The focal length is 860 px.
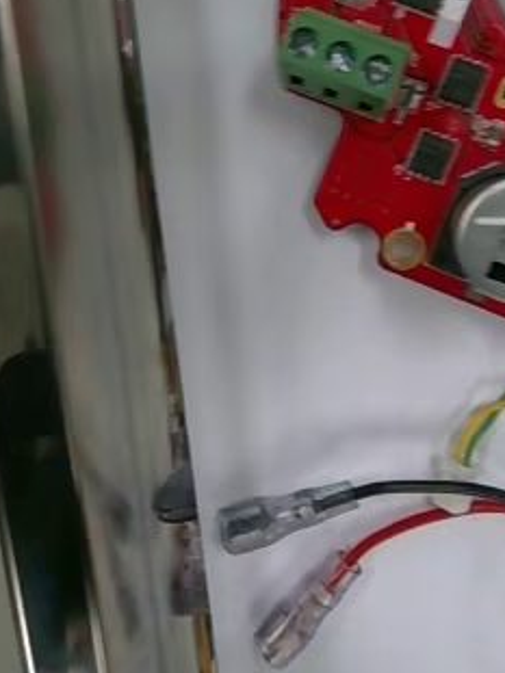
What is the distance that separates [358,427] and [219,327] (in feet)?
0.090

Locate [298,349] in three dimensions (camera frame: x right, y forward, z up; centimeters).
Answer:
(0.7, 13.5, -0.2)

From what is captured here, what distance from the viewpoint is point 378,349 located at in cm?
13.5

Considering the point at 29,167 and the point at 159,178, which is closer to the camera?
the point at 29,167

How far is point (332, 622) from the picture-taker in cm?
14.7

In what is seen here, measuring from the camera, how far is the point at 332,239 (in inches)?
5.14

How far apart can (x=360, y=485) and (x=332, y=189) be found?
4.9 cm

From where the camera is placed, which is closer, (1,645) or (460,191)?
(460,191)

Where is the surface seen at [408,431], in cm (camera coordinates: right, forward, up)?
(2.5, 13.8, -1.5)

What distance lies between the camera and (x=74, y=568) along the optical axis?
11.1cm

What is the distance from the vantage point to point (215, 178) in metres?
0.128

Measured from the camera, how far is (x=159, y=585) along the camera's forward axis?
5.30 inches

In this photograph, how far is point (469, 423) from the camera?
0.137 metres

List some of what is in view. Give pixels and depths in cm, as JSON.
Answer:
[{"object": "tray", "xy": [22, 180], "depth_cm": 9.9}]

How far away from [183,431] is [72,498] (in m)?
0.032

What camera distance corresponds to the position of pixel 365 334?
0.134 metres

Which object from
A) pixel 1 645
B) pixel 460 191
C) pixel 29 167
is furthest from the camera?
pixel 1 645
